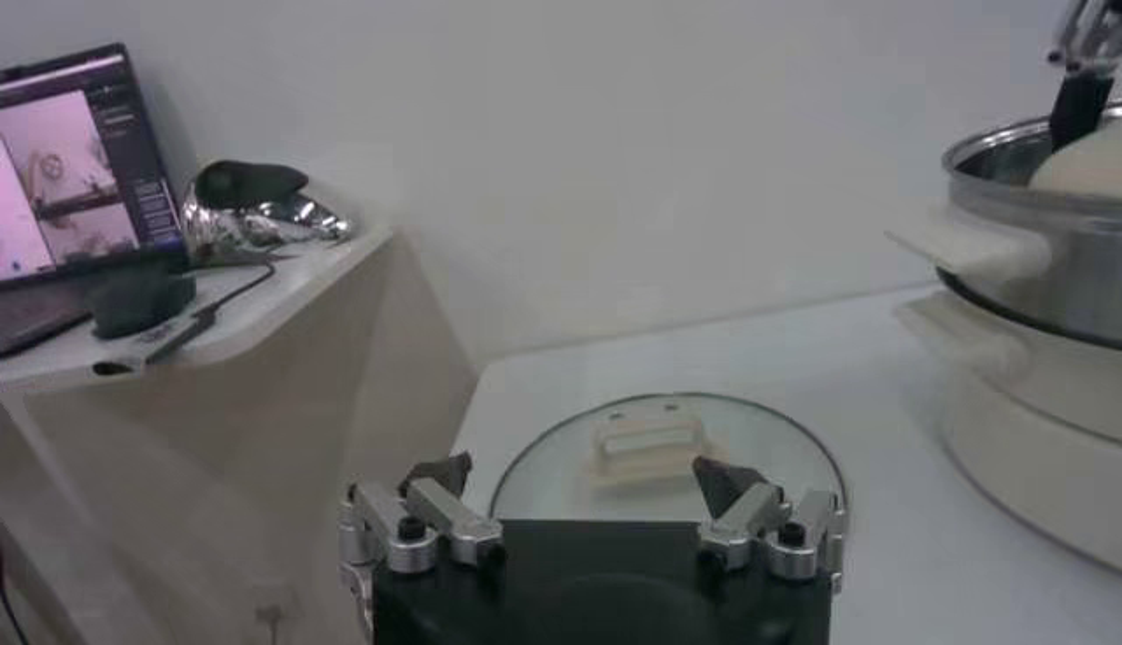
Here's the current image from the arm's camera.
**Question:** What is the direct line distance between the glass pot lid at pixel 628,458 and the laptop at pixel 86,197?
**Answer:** approx 0.726 metres

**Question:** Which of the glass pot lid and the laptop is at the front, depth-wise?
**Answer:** The glass pot lid is closer to the camera.

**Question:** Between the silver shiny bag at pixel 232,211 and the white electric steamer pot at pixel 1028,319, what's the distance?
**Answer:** Best guess: 0.718 metres.

